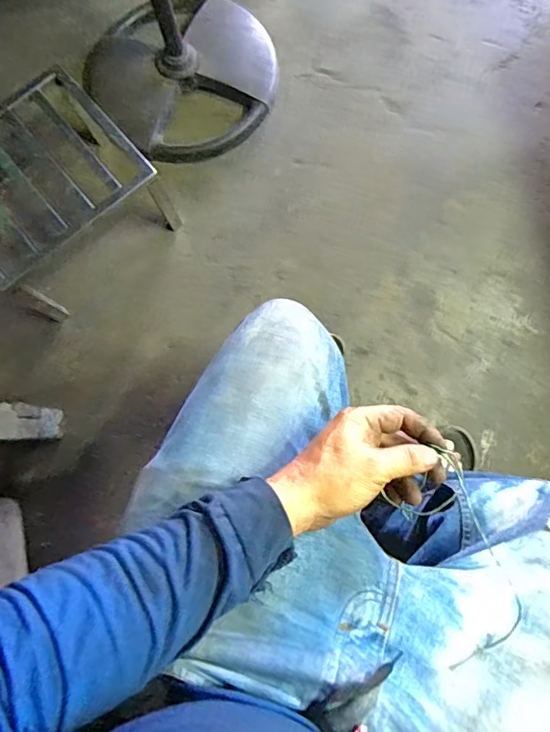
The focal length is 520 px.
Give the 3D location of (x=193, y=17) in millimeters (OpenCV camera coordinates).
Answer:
(-176, -766, 1131)

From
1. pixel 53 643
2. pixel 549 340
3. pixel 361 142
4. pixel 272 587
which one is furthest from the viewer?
pixel 361 142

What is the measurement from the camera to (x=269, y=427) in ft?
1.542

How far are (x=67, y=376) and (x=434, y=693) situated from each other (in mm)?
941

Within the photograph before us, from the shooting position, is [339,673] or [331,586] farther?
[331,586]

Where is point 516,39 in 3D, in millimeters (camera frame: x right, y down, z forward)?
(565, -759, 1162)

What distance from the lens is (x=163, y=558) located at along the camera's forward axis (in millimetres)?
364

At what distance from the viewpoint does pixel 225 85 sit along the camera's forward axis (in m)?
1.140

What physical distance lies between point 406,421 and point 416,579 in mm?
140

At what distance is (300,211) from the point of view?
1.131m

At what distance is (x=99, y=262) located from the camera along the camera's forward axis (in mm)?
1104

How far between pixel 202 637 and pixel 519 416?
2.708 feet

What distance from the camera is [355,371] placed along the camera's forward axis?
3.495ft

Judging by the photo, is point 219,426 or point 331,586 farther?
point 219,426

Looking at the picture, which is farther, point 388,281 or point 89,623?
point 388,281

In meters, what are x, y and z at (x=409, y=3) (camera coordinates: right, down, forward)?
(0.320, -0.858, 1.194)

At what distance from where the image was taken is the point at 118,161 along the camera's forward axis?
1191 millimetres

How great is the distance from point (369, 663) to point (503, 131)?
1.140 metres

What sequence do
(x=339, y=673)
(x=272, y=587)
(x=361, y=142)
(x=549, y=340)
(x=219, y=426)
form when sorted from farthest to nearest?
(x=361, y=142) → (x=549, y=340) → (x=219, y=426) → (x=272, y=587) → (x=339, y=673)

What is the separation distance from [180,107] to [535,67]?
81.2 cm

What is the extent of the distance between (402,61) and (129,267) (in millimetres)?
780

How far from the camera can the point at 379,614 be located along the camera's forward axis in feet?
1.377

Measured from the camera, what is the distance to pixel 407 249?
3.573 feet
